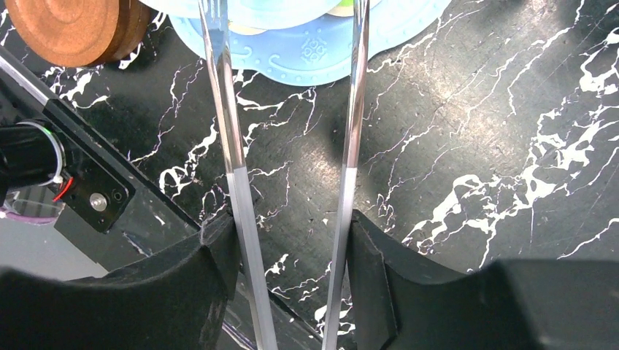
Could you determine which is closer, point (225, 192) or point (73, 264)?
point (225, 192)

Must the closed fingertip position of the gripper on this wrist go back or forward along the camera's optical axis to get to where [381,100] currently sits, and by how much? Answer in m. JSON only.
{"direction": "forward", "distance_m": 0.106}

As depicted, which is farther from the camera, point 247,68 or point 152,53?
point 152,53

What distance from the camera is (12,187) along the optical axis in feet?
0.911

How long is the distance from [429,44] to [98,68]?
29.9 cm

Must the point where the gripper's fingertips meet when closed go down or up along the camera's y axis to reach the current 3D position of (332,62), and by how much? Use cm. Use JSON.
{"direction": "up", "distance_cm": 10.5}

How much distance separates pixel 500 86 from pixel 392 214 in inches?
5.11

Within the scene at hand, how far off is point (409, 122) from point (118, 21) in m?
0.245

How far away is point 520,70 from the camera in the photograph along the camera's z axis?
0.231 meters

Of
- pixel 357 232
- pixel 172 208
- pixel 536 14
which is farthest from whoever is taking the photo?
pixel 172 208

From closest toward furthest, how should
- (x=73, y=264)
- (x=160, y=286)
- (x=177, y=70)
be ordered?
(x=160, y=286), (x=177, y=70), (x=73, y=264)

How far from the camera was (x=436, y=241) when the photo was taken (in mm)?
276

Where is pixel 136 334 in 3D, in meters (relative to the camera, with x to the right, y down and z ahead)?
(-0.031, 0.028, 0.057)

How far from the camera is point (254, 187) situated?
29.7 cm

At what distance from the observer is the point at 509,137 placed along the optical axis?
0.244 m

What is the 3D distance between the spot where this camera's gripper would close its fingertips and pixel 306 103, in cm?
14.4

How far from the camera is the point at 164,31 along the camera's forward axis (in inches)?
10.90

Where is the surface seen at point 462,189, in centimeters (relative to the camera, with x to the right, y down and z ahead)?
(12.6, 1.0, 26.0)

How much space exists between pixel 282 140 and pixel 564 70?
0.220 metres

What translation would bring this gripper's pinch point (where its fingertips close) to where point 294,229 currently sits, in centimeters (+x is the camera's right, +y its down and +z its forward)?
(-0.7, 3.1, 15.0)

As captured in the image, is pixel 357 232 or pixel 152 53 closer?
pixel 357 232

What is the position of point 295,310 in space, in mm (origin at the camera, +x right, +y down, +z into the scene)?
(-14, 135, 322)

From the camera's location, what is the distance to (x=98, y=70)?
0.981 feet

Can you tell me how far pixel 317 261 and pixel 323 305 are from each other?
0.158 ft

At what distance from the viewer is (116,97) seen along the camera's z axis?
302mm

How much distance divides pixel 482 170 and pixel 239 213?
0.214 metres

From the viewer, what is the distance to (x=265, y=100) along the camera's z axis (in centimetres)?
27.5
